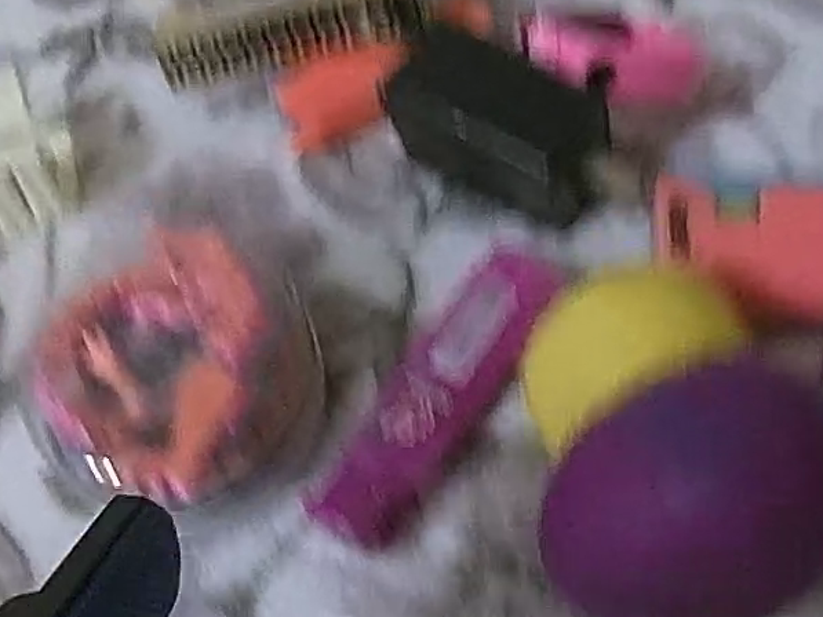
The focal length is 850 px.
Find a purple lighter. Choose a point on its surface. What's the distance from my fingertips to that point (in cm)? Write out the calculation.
Where the fingertips would meet: pixel (529, 483), depth ≈ 13.1 cm
Purple lighter: pixel (454, 369), depth ≈ 18.1 cm
Ahead = object depth - fingertip depth = 18.1 - 13.1 = 5.0 cm
Right of the fingertips ≈ -1.6 cm
Down from the fingertips ≈ -1.2 cm
Total distance = √(ahead² + right² + down²) = √(5.0² + (-1.6)² + (-1.2)²) = 5.4 cm
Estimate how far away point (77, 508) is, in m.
0.168
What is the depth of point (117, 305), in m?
0.173
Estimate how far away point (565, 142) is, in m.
0.190
